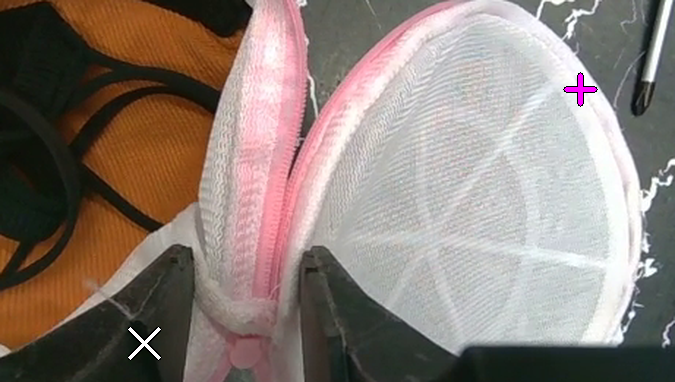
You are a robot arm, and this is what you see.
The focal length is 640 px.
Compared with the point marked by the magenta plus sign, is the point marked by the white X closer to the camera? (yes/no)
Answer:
yes
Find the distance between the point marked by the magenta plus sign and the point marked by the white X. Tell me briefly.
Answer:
My estimate is 5.5 inches.
